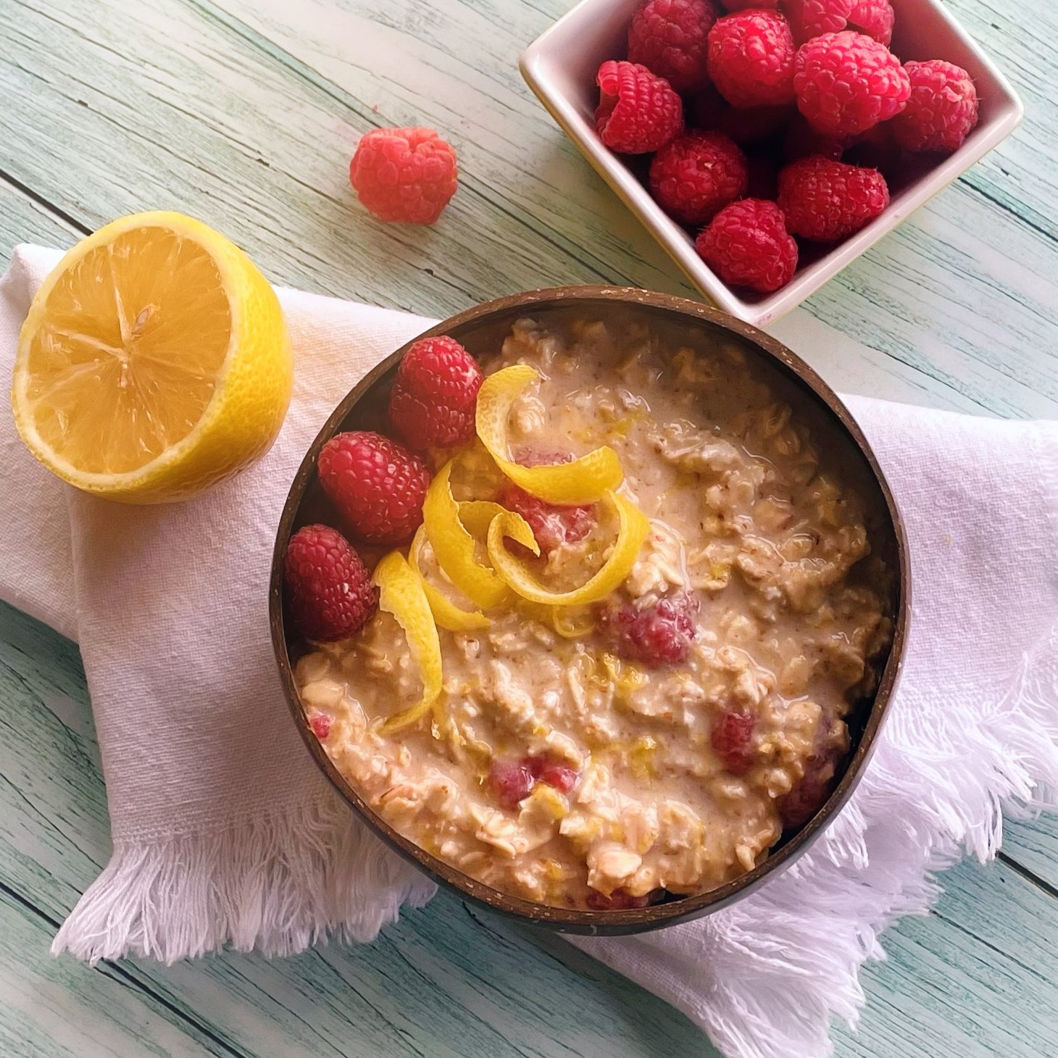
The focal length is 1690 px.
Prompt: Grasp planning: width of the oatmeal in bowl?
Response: 129 mm.

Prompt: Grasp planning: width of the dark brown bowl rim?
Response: 128 mm.

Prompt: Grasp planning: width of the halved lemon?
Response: 60 mm.

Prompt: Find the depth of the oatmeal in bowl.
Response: 348 mm.

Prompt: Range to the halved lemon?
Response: 361 mm.

